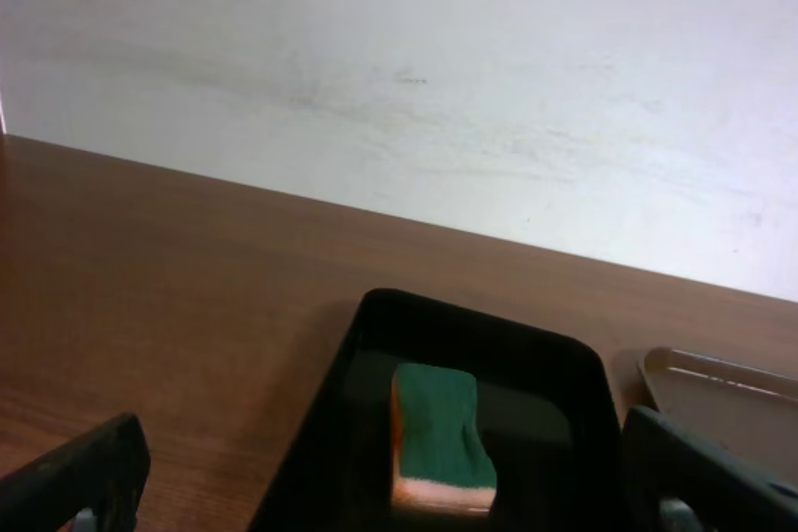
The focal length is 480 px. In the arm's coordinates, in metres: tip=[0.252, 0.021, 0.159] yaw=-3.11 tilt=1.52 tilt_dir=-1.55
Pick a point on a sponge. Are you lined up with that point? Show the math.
Sponge: pixel (439, 429)
Where the gripper would land if lowered straight down: below the picture
Gap right in the picture ≈ 0.060 m
Gap up in the picture ≈ 0.140 m
Picture right, in the arm's axes = (cos(yaw), sin(yaw)) = (cos(-3.11), sin(-3.11)) = (-1.000, -0.032)
Picture up, in the arm's axes = (-sin(yaw), cos(yaw)) = (0.032, -1.000)
Move = gap right * picture right + gap up * picture up = 0.060 * (-1.000, -0.032) + 0.140 * (0.032, -1.000) = (-0.056, -0.142) m
New position = tip + move = (0.252, 0.021) + (-0.056, -0.142) = (0.196, -0.121) m
Length of the move = sqrt((-0.056)^2 + (-0.142)^2) = 0.153 m
Lined up (within 0.02 m)? 0.153 >= 0.02, so no
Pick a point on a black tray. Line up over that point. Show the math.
Black tray: pixel (534, 355)
Where the gripper would land if lowered straight down: below the picture
Gap right in the picture ≈ 0.145 m
Gap up in the picture ≈ 0.229 m
Picture right, in the arm's axes = (cos(yaw), sin(yaw)) = (cos(-3.11), sin(-3.11)) = (-1.000, -0.032)
Picture up, in the arm's axes = (-sin(yaw), cos(yaw)) = (0.032, -1.000)
Move = gap right * picture right + gap up * picture up = 0.145 * (-1.000, -0.032) + 0.229 * (0.032, -1.000) = (-0.138, -0.234) m
New position = tip + move = (0.252, 0.021) + (-0.138, -0.234) = (0.114, -0.213) m
Length of the move = sqrt((-0.138)^2 + (-0.234)^2) = 0.272 m
Lined up before moving (within 0.02 m)? 0.272 >= 0.02, so no
